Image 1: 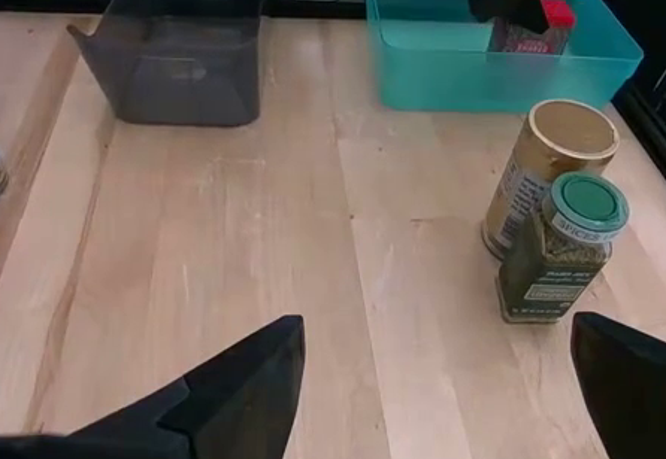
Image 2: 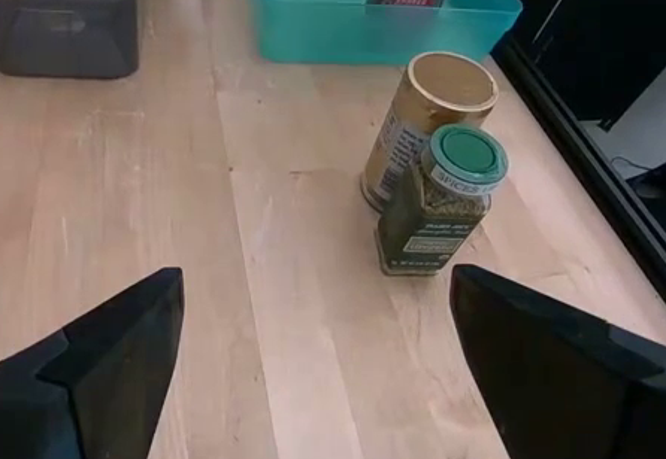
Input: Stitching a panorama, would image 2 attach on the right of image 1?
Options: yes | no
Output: yes
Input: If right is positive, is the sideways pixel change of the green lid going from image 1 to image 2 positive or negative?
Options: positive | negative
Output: negative
